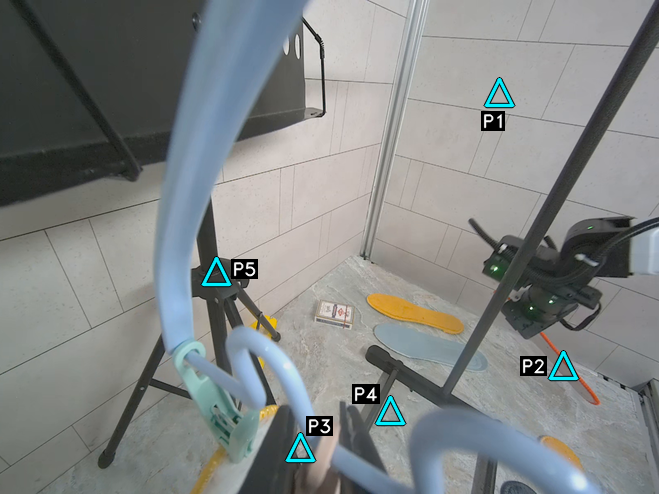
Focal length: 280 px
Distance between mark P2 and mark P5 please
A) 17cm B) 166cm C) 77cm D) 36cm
C

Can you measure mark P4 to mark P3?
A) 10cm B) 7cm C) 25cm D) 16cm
C

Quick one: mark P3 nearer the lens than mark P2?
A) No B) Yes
B

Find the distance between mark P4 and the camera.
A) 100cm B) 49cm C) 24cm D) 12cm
B

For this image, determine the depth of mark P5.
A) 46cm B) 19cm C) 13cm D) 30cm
D

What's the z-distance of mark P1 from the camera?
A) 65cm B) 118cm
A

